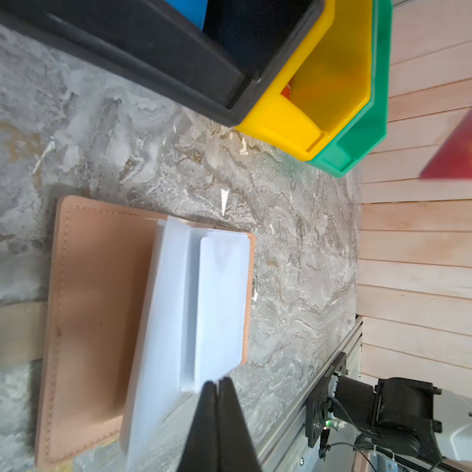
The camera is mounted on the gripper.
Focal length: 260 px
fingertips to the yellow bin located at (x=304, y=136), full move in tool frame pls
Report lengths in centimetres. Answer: Right: 7.1 cm / up: 6.2 cm / forward: 16.6 cm
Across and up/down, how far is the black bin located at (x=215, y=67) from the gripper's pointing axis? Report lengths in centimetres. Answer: Left: 0.1 cm / up: 10.0 cm
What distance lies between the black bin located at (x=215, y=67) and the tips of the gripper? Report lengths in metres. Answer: Roughly 0.129 m
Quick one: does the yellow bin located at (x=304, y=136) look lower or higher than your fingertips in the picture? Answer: Higher
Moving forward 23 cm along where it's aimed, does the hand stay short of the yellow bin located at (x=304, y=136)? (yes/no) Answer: No
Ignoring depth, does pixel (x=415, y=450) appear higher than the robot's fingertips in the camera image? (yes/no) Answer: No
